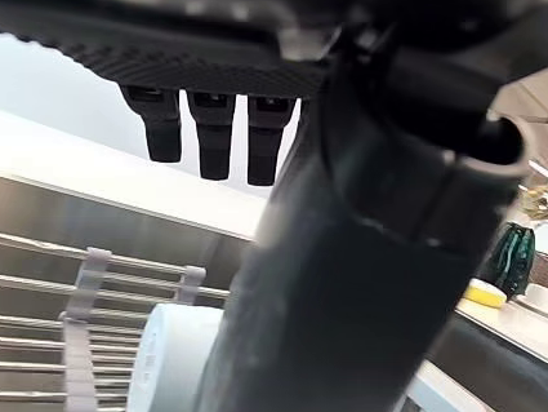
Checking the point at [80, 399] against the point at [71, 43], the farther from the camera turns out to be the point at [80, 399].
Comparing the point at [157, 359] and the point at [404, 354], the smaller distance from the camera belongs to the point at [404, 354].
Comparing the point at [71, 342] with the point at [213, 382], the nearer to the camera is the point at [213, 382].
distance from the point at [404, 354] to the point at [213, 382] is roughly 39 mm
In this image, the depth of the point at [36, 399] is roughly 284 mm.
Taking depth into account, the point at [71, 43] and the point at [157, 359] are 228 mm apart.
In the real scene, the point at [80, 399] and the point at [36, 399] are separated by 41 mm, point to point.
